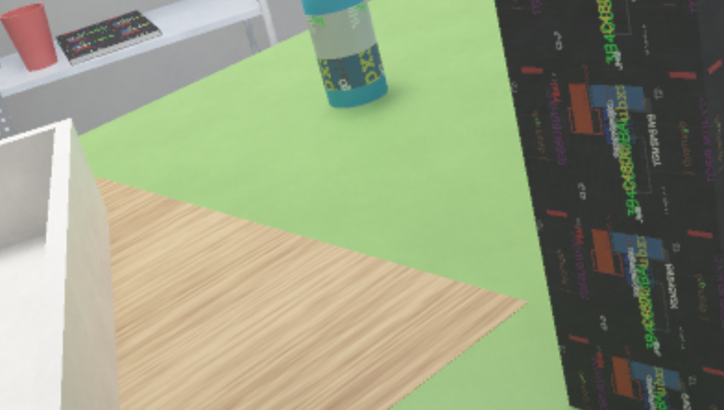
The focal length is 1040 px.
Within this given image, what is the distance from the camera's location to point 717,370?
1.200ft

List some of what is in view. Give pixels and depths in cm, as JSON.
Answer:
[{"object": "bottle", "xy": [340, 24], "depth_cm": 81.5}, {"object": "box", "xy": [663, 126], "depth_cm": 33.6}]

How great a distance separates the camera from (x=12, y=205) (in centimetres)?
73.2

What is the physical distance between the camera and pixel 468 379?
0.462 meters

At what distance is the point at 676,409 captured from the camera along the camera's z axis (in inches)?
15.25
